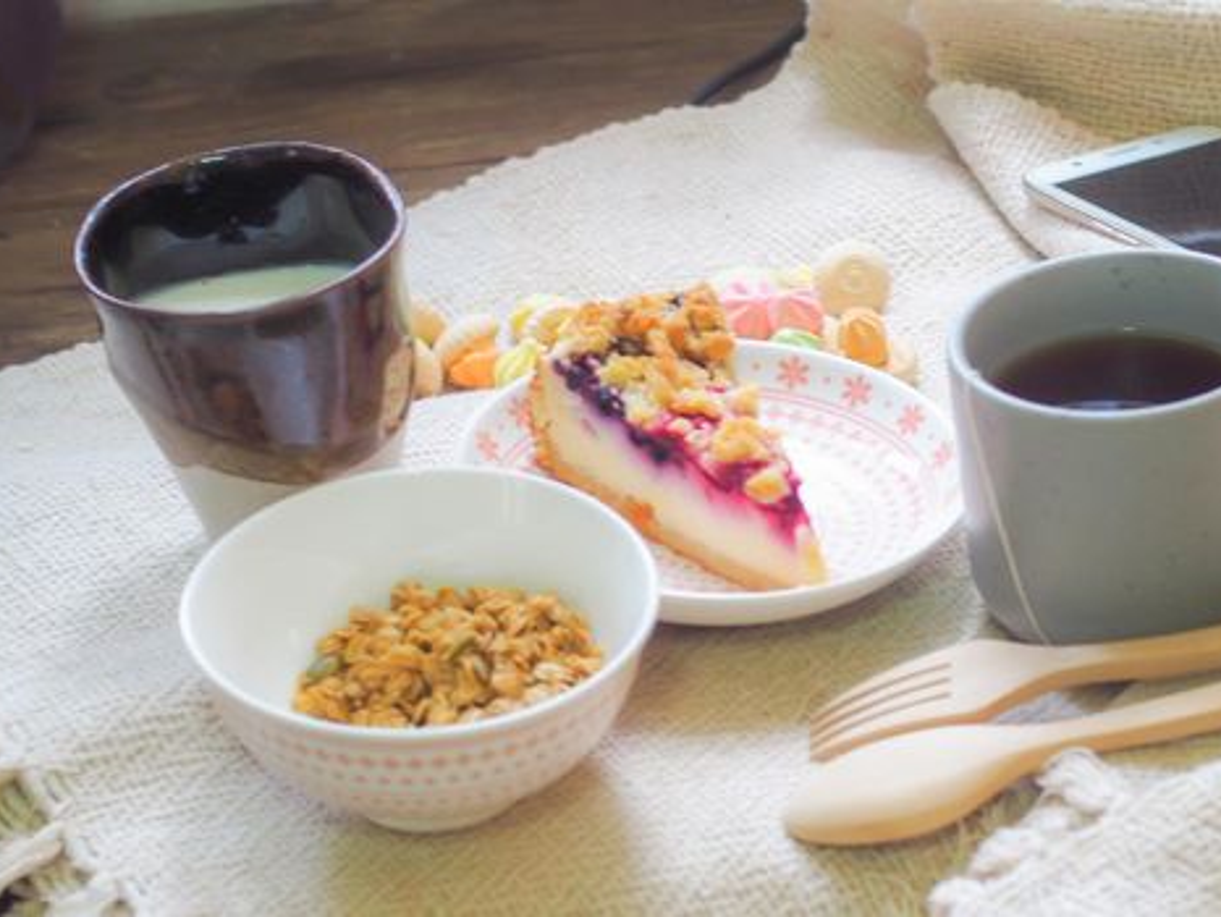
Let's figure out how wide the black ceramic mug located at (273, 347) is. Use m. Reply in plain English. 0.089m wide.
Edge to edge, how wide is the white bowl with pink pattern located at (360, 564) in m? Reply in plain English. 0.115m
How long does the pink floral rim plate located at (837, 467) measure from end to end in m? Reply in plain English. Roughly 0.138m.
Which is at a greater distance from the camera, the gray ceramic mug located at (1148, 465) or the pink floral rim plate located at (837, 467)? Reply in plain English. It's the pink floral rim plate.
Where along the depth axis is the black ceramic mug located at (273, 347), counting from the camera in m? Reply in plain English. Around 0.779m.
